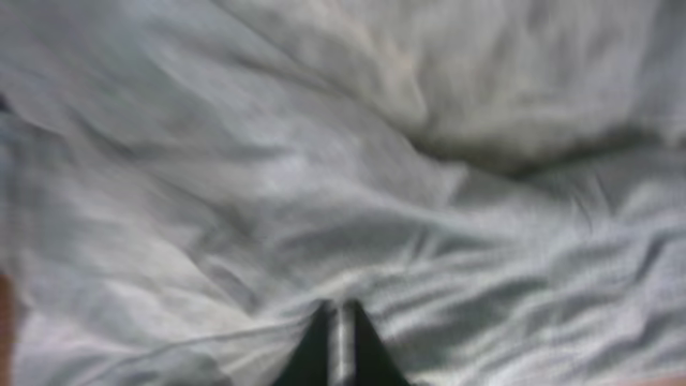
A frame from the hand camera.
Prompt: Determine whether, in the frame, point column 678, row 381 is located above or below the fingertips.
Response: Point column 678, row 381 appears below the fingertips in the frame.

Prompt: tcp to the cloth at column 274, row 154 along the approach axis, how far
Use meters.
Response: About 0.036m along the axis.

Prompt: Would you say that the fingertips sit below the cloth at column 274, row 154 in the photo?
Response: Yes.

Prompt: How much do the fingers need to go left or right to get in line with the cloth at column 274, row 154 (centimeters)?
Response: 2.2cm to the left, roughly.

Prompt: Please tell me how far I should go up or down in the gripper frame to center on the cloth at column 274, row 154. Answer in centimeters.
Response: Shift 3.4cm up.

